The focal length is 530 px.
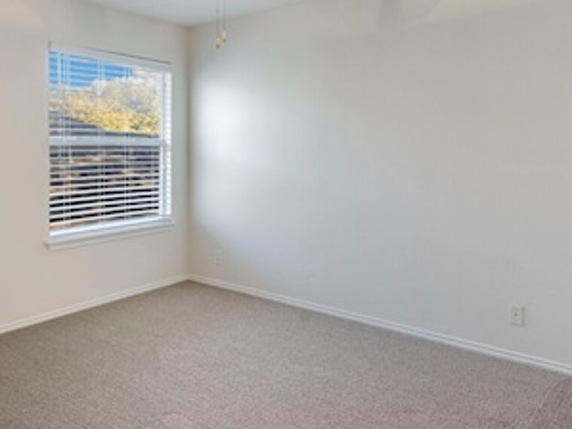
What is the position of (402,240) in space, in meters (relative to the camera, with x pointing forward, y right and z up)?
(3.78, 0.79, -0.15)

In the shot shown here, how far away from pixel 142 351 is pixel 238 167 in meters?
1.78

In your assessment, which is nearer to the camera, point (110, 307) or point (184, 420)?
point (184, 420)

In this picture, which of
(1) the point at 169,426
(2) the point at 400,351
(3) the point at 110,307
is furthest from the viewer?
(3) the point at 110,307

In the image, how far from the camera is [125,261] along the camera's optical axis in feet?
14.7

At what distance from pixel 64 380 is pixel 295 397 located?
127cm

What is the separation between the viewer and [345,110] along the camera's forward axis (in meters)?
3.90

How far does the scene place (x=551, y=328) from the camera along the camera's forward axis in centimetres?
331

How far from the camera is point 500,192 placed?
3.36 m

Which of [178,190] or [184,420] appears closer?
[184,420]

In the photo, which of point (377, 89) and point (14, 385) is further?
point (377, 89)

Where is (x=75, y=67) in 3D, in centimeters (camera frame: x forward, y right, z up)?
(393, -164, 114)

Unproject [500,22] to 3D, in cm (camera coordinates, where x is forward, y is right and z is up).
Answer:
(319, 130, 118)

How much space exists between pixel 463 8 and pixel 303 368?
7.94 feet

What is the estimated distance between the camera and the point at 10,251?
367cm

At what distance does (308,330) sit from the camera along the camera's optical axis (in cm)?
388

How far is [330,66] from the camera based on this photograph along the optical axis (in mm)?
3944

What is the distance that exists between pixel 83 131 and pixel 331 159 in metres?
1.96

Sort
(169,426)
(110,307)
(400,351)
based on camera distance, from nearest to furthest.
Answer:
(169,426) < (400,351) < (110,307)

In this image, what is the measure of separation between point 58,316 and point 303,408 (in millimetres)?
2130

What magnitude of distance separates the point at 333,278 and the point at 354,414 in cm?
147

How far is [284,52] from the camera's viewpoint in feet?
13.7

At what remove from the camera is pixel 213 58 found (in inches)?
181
